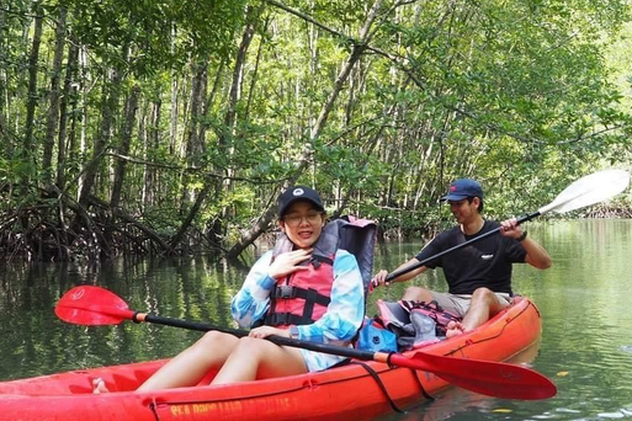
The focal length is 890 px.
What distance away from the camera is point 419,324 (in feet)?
18.0

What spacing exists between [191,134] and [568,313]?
26.3ft

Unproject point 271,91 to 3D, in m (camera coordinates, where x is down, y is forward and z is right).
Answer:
(-3.16, 23.53, -1.18)

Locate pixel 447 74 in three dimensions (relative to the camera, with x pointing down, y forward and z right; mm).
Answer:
(-1486, 9694, 1438)

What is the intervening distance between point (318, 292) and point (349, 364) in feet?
1.41

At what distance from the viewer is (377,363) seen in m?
4.49

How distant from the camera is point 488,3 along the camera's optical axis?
1792 centimetres

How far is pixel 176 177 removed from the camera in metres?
13.6

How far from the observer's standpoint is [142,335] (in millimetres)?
7185

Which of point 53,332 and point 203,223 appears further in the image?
point 203,223

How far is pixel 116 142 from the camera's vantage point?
12.0 metres

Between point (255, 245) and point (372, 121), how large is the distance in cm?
883

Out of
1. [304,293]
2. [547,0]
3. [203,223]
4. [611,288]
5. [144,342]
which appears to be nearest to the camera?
[304,293]

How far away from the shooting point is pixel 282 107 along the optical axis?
1124 cm

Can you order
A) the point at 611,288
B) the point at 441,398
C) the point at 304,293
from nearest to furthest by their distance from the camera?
1. the point at 304,293
2. the point at 441,398
3. the point at 611,288

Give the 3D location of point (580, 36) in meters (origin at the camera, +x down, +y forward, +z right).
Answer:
(-4.30, 21.91, 6.52)

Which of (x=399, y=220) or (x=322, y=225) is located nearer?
(x=322, y=225)

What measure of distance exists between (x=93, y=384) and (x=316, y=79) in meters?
15.7

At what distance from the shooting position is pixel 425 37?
9.93 meters

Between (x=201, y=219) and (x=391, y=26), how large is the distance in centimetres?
587

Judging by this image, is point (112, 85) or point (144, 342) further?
point (112, 85)

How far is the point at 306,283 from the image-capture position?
13.6ft

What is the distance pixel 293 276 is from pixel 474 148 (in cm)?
1771
